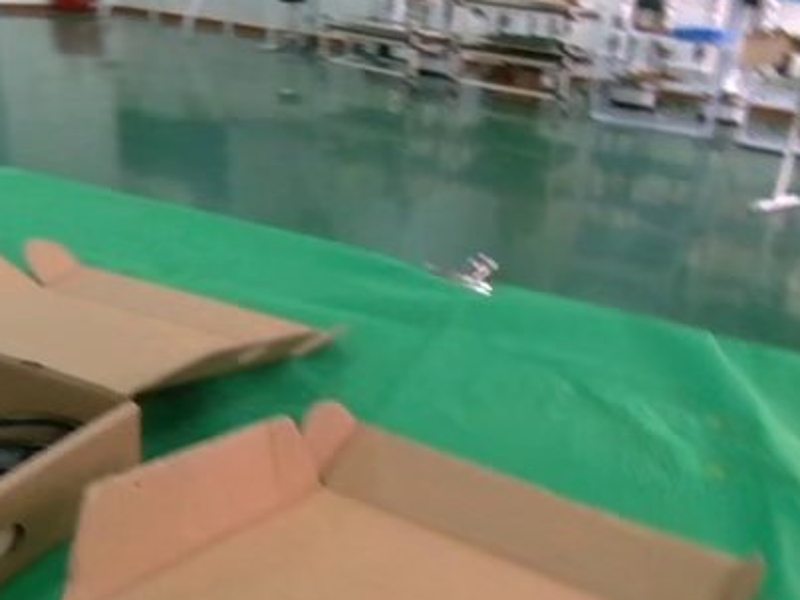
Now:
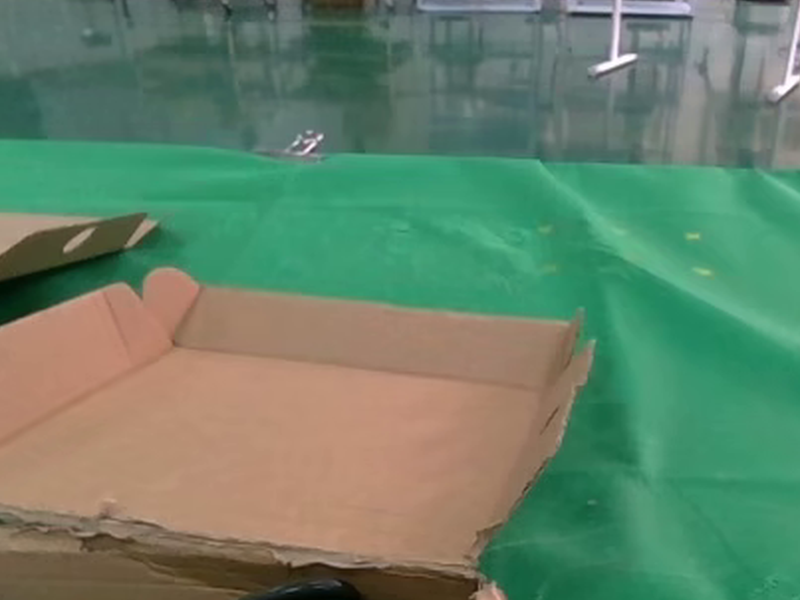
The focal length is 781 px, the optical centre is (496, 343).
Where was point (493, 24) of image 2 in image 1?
[659, 143]
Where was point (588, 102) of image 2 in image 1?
[742, 235]
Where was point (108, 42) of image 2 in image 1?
[300, 102]
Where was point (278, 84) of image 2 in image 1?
[444, 164]
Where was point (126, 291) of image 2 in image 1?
[289, 427]
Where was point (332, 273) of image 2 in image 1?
[488, 429]
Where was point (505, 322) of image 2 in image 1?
[669, 544]
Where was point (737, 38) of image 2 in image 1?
out of view
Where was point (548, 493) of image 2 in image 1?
out of view
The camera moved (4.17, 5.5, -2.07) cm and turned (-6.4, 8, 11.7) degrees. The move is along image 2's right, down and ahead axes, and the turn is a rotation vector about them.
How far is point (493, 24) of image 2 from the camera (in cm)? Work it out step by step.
Same point in image 1: (659, 143)
Lens distortion: small
With the camera's turn undone = (659, 143) rotated by (6.4, -8, -11.7) degrees = (499, 33)
Parallax in y = 33 - 24 = 9 px, too small to triangulate
Depth: about 435.4 cm
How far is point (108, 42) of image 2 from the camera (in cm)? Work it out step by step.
Same point in image 1: (300, 102)
Lens distortion: small
With the camera's turn undone = (300, 102) rotated by (6.4, -8, -11.7) degrees = (109, 49)
Parallax in y = 49 - 42 = 7 px, too small to triangulate
Depth: about 421.9 cm
